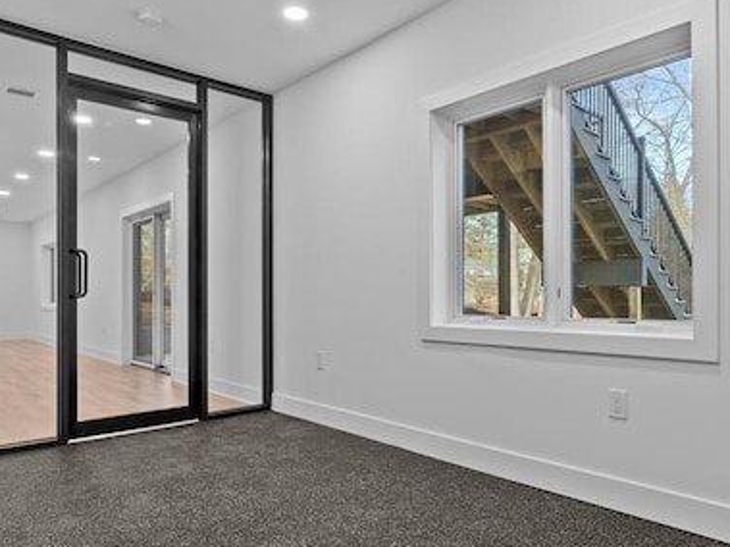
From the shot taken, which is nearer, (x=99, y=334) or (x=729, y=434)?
(x=729, y=434)

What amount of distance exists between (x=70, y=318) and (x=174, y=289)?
100 centimetres

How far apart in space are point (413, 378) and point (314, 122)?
6.63 feet

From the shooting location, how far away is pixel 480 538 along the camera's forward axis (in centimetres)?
222

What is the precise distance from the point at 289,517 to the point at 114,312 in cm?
322

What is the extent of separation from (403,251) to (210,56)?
1894 mm

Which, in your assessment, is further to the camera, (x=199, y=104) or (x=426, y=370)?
(x=199, y=104)

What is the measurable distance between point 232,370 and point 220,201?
1.43m

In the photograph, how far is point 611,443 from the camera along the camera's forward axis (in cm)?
255

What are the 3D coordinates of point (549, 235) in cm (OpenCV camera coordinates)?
(90, -18, 289)

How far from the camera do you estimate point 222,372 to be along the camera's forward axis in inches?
203

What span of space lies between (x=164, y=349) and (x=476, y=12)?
3508 millimetres

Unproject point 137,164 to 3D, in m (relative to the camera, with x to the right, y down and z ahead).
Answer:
(-1.75, -0.84, 4.67)

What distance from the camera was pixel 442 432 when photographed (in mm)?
3331

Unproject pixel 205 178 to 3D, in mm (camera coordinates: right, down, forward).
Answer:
(-1152, -684, 4348)

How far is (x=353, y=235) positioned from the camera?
13.1 feet

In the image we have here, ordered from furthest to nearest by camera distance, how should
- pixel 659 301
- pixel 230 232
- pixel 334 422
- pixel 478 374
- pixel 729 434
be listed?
pixel 230 232 → pixel 334 422 → pixel 478 374 → pixel 659 301 → pixel 729 434

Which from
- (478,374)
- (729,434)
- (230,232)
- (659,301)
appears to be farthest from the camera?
(230,232)

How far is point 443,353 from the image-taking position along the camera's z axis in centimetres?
335

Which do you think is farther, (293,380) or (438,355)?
(293,380)

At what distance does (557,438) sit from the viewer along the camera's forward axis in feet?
9.03

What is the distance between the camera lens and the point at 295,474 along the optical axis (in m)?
3.03

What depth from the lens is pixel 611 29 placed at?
2.59m
